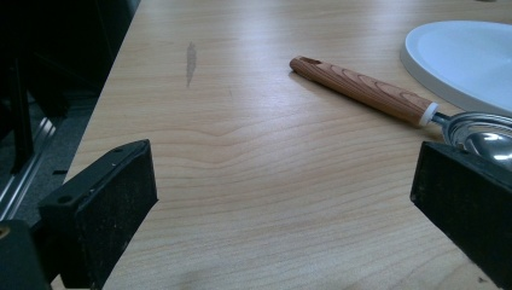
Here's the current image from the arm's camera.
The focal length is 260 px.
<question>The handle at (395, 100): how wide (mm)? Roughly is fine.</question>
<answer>18</answer>
